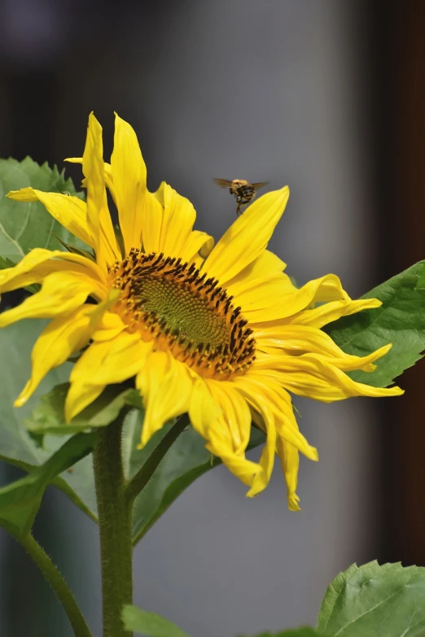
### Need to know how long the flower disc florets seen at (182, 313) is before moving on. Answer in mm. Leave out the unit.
58

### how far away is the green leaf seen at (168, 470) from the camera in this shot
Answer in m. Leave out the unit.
0.419

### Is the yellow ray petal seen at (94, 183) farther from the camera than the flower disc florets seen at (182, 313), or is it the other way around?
flower disc florets

